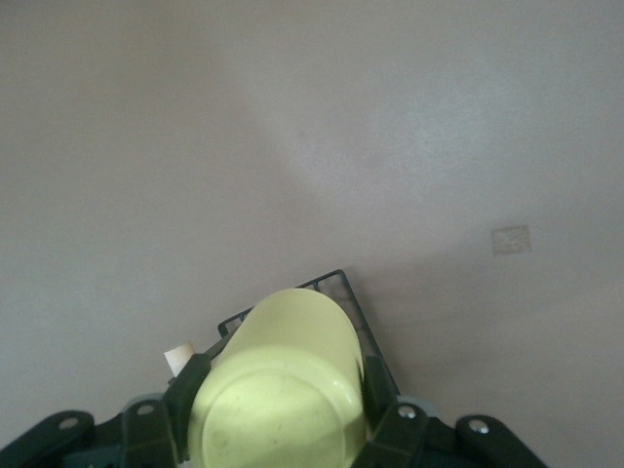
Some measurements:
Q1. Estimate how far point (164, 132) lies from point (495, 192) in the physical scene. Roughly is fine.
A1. 31 centimetres

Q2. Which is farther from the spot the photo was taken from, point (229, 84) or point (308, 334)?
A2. Point (229, 84)

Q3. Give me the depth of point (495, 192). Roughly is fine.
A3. 31 centimetres

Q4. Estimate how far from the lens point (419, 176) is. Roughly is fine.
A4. 33 centimetres

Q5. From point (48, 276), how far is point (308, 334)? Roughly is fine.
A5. 39 centimetres

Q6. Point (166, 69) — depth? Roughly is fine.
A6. 36 centimetres

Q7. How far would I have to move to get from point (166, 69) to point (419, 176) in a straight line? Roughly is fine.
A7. 26 centimetres

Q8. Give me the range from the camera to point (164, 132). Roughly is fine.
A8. 37 centimetres

